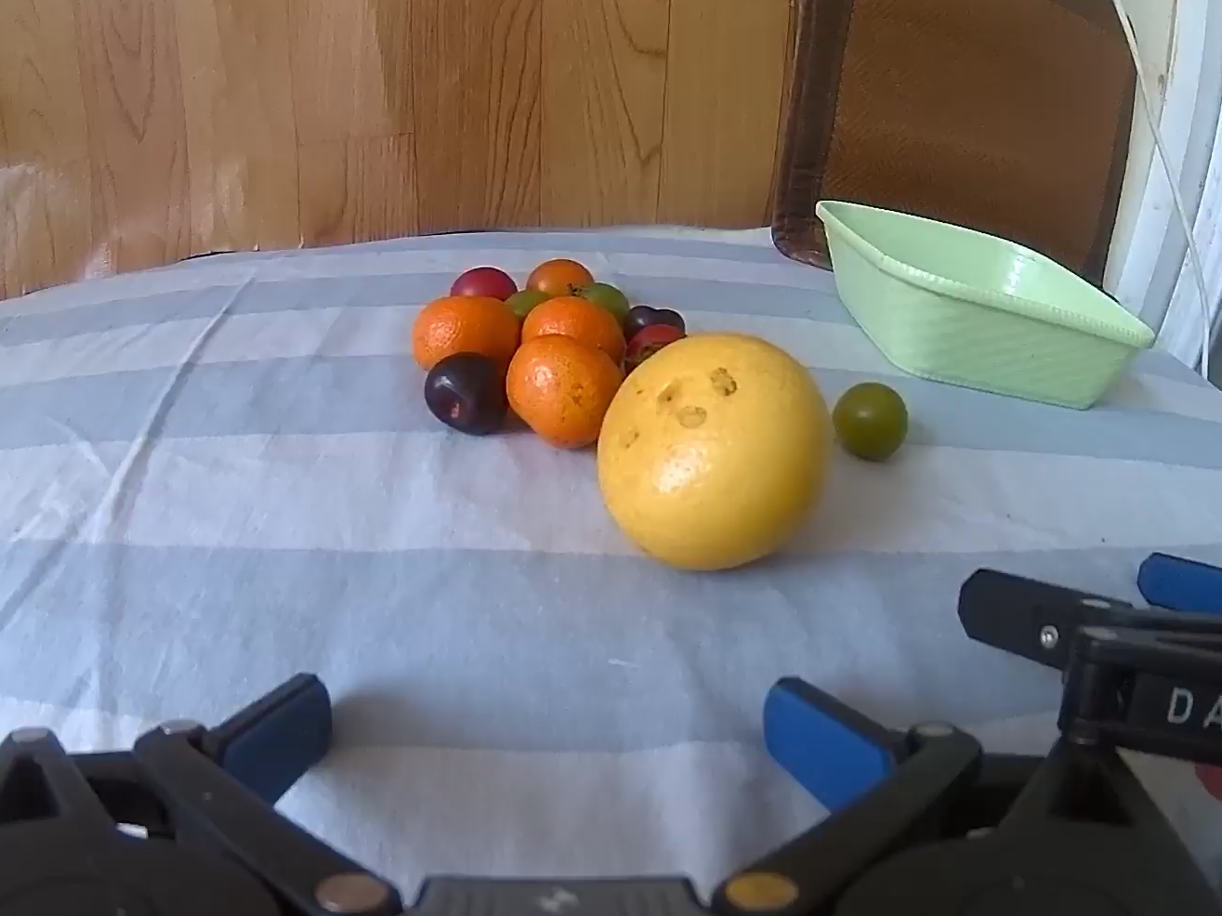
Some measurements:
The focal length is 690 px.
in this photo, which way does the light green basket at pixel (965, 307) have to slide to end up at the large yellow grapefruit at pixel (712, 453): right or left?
left

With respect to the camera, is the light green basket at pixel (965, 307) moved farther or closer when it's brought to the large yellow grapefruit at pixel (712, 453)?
closer

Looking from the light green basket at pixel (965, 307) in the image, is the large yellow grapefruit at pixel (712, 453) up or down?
down

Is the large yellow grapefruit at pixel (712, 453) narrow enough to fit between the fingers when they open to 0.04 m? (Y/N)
N

